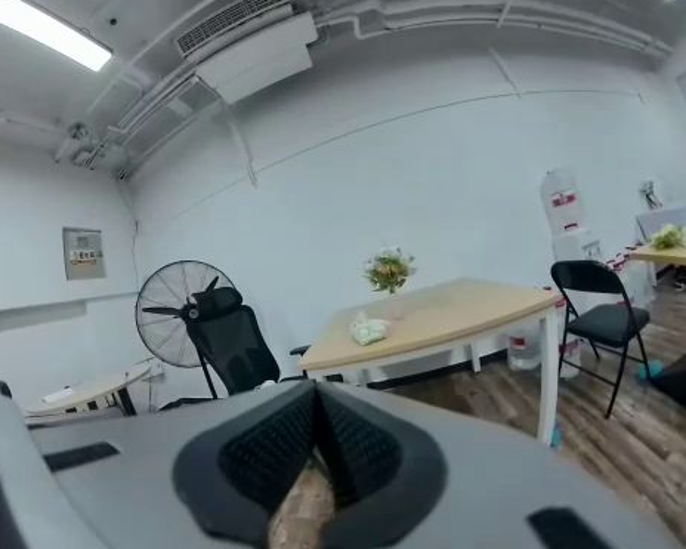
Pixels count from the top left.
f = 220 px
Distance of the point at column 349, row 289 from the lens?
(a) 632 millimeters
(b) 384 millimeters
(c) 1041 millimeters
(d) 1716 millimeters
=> d
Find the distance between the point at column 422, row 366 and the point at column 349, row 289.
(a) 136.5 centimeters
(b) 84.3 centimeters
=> b
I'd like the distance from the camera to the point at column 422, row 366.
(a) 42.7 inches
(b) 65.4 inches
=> b
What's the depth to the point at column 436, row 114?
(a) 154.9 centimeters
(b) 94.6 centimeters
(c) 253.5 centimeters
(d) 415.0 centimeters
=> a
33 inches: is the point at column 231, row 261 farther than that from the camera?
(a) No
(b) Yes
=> b
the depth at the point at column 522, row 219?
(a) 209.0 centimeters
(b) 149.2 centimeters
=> b
